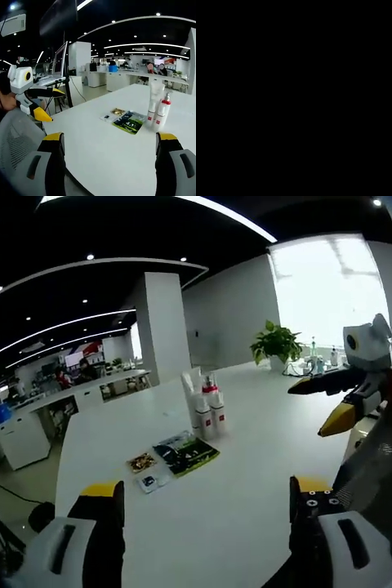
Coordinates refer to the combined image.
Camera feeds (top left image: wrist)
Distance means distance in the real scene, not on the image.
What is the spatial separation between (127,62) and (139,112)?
5209 millimetres

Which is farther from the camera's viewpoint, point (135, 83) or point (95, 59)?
point (95, 59)

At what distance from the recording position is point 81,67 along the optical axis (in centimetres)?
459.2

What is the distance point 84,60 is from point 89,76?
4.310ft

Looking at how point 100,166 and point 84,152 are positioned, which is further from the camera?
point 84,152

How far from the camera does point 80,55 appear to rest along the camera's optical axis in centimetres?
434.4

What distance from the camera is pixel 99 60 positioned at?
537.8cm

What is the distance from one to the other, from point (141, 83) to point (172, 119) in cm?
372.8

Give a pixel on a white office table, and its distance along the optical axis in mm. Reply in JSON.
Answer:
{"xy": [113, 155], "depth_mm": 219}

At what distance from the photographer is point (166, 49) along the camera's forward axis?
3.625 m

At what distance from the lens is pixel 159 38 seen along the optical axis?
2.671m

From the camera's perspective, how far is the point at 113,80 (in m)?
3.052

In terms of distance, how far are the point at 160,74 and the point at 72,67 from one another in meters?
4.698

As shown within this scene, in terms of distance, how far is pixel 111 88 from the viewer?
3279 millimetres

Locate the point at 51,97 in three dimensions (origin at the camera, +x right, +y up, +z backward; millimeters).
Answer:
(-158, 2, -263)

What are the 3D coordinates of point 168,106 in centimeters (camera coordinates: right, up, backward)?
(25.1, -3.3, -23.6)

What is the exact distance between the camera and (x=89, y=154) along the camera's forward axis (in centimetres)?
23.0

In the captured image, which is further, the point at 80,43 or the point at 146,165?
the point at 80,43
